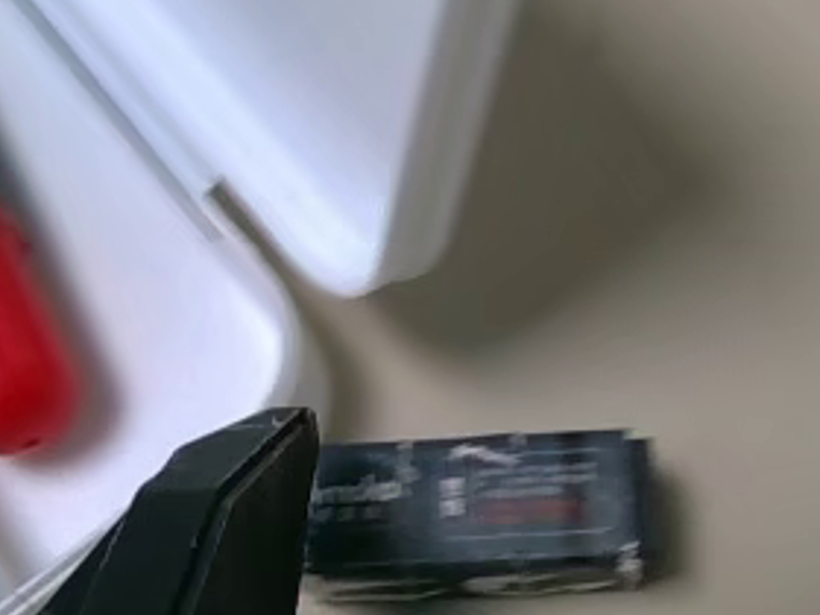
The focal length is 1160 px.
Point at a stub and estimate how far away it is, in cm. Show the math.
Pixel: (481, 511)
Opposite edges: (473, 438), (480, 596)
Span in the image = sqrt((480 - 473)^2 + (596 - 438)^2) = 158 px
Actual span: about 1.8 cm
Depth = focal length * actual span / span in the image = 1160 * 1.8 / 158 = 13.2 cm
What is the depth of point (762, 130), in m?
0.16
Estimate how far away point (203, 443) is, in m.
0.11
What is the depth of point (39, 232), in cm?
15.4
